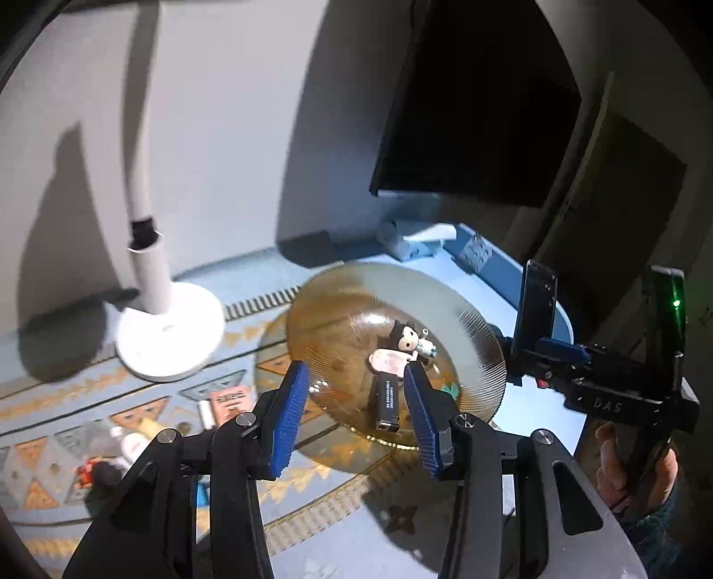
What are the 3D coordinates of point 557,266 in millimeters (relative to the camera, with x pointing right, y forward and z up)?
(1358, 1441, 206)

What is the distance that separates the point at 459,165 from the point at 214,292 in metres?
0.45

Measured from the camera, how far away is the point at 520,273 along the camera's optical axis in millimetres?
512

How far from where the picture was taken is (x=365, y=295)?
0.40m

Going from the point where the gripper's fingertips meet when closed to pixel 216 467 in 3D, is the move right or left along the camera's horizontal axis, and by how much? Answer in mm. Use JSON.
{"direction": "left", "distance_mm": 37}

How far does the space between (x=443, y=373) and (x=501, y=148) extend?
0.47 meters

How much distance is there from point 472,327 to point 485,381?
86 mm

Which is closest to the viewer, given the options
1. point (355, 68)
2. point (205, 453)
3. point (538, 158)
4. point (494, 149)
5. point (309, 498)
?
point (205, 453)

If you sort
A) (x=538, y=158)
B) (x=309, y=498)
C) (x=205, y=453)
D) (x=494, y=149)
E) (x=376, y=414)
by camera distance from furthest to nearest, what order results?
(x=538, y=158), (x=494, y=149), (x=376, y=414), (x=309, y=498), (x=205, y=453)

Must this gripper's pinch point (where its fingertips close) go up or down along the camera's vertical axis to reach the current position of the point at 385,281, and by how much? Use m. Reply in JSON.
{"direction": "up", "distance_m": 0.058}

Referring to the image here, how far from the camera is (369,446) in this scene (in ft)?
0.86

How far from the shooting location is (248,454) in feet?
0.22

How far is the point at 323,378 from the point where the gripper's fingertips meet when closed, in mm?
194

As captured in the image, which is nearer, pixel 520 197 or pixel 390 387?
pixel 390 387

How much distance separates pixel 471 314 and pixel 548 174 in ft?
2.52

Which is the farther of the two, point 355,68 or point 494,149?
point 494,149

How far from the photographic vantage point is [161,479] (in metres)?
0.05

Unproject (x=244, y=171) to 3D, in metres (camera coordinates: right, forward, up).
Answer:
(-0.150, 0.328, 0.174)

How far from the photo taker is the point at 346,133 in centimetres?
37.7

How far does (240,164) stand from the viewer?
31.7 centimetres

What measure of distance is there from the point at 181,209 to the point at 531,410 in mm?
594

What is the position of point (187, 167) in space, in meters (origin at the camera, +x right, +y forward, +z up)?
(-0.210, 0.272, 0.165)

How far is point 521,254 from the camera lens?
1548 millimetres

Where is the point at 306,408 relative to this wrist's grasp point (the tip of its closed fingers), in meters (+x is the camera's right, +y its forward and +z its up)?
(-0.051, 0.150, -0.088)

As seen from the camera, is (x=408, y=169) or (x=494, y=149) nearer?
(x=408, y=169)

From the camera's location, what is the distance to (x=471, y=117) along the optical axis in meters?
0.34

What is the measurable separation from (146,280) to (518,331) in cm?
50.6
